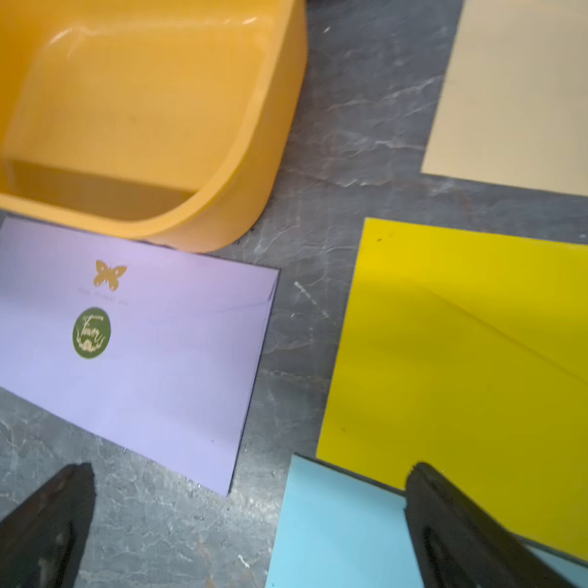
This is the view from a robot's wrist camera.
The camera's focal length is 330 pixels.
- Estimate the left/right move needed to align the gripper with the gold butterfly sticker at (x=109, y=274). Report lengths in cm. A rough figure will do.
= left: 9
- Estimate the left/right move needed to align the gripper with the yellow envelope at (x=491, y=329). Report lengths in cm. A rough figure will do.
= right: 10
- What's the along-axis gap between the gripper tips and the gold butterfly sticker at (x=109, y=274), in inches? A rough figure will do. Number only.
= 5
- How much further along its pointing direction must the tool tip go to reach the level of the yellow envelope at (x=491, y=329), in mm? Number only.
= 57
